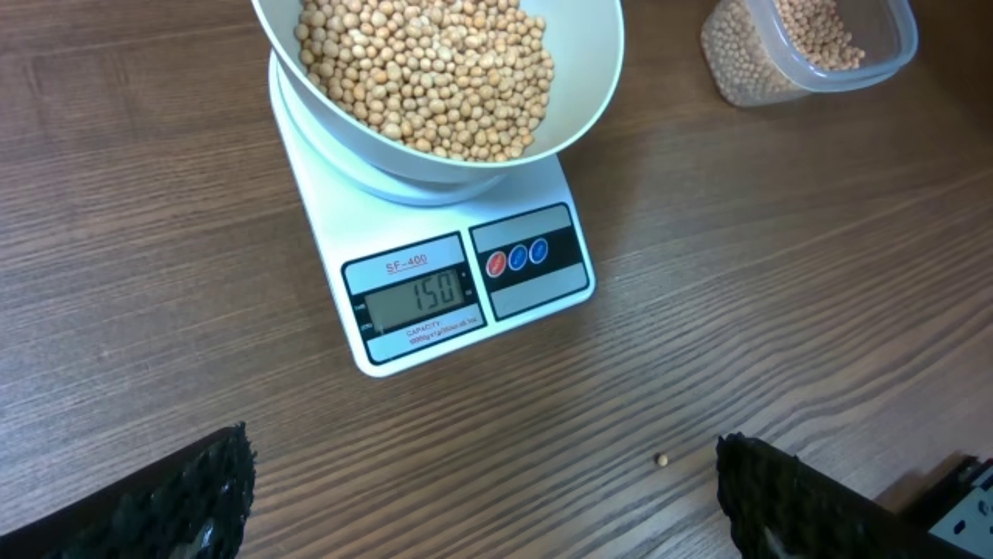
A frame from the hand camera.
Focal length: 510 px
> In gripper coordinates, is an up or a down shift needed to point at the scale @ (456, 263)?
down
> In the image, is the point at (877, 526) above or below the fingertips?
below
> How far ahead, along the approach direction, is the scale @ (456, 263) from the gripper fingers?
approx. 7.2 inches
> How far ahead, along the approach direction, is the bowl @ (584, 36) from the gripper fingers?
approx. 8.7 inches
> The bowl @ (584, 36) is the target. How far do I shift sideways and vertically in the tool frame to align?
1.8 inches right; 2.8 inches up
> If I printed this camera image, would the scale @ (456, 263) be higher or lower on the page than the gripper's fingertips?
higher
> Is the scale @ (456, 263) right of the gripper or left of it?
left
